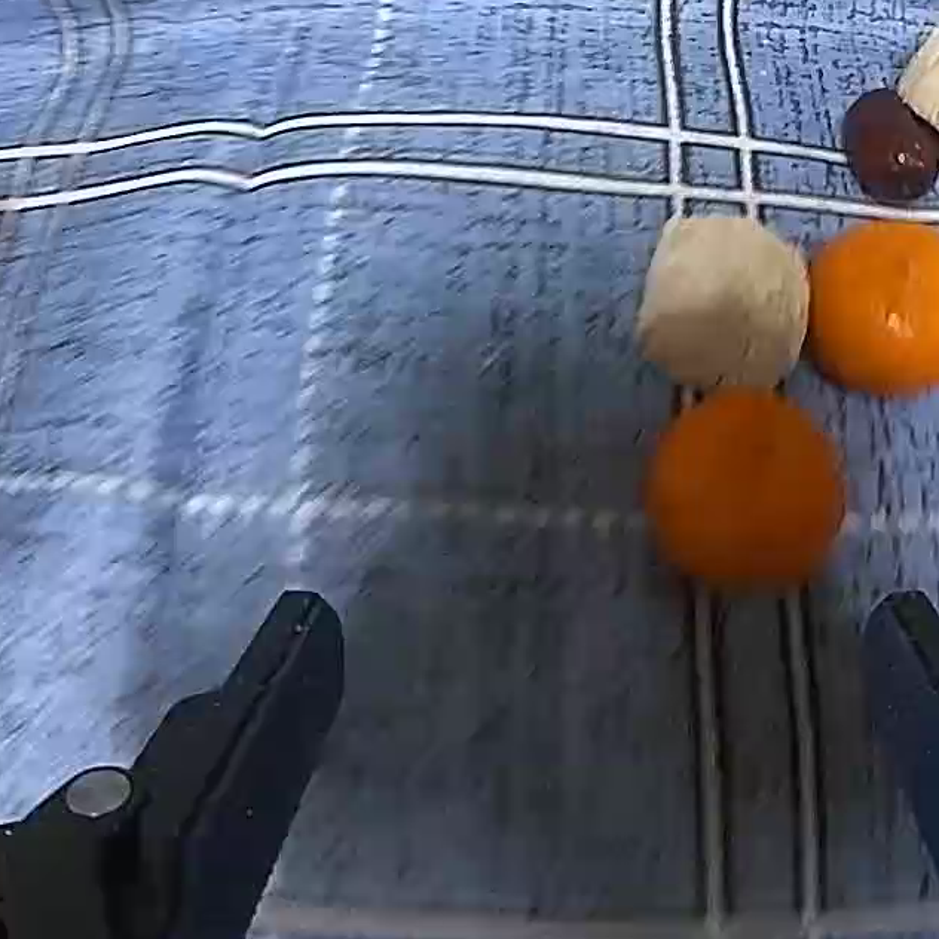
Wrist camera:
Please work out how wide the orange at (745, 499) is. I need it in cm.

3.1 centimeters

